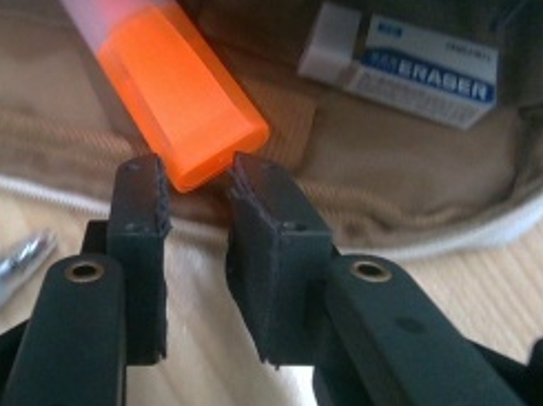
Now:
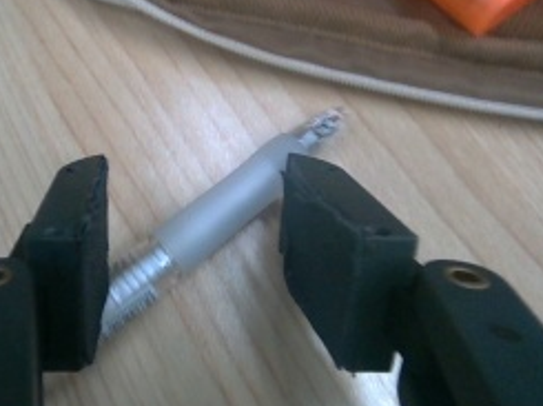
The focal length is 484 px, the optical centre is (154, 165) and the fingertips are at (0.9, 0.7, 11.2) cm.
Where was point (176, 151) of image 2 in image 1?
out of view
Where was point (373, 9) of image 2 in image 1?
[96, 126]
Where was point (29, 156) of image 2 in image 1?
out of view
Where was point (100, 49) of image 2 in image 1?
out of view
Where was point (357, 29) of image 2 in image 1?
[75, 148]
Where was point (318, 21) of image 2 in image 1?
[39, 139]
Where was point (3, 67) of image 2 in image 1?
out of view
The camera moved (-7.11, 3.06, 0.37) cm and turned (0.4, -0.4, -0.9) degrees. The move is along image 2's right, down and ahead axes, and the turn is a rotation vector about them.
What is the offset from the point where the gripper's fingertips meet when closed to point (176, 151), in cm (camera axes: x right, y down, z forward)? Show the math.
In image 1: out of view, so can't triangulate
Depth by eye ≈ 12.1 cm
Right of the camera = (x - centre x) × depth / focal length = (176 - 154) × 12.1 / 484 = 0.5 cm
Down from the camera = (y - centre y) × depth / focal length = (151 - 165) × 12.1 / 484 = -0.4 cm
Offset = (right, down, depth) - fingertips = (0.5, -0.4, 12.1) - (0.9, 0.7, 11.2) = (-0.4, -1.1, 0.9) cm
If I closed now, would that point be between the fingertips? maybe
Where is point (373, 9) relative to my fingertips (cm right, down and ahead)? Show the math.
In image 1: (96, 126)
Lens distortion: small
Without the rotation = (96, 126) rotated by (-0.4, 0.4, 0.9) degrees = (100, 129)
Parallax in x = 100 - 373 = -273 px
Pixels from centre = 100 - 154 = -54 px
Depth = (focal length × move right - pixels from centre × move ahead) / parallax = (484 × (-7.11) - (-54) × 0.37) / (-273) = (-3441.24 - (-19.98)) / (-273) = -3421.26 / (-273) = 12.5 cm
Right of the camera = (x - centre x) × depth / focal length = (373 - 154) × 12.5 / 484 = 5.7 cm
Down from the camera = (y - centre y) × depth / focal length = (9 - 165) × 12.5 / 484 = -4.0 cm
Offset = (right, down, depth) - fingertips = (5.7, -4.0, 12.5) - (0.9, 0.7, 11.2) = (4.8, -4.7, 1.3) cm
If I closed now, would that point be between the fingertips? no
